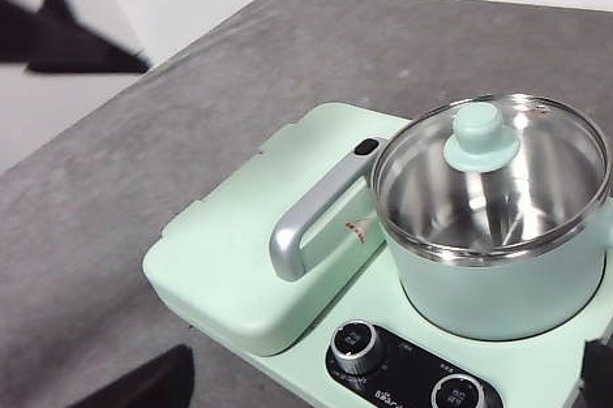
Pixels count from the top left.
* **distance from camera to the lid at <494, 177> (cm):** 40
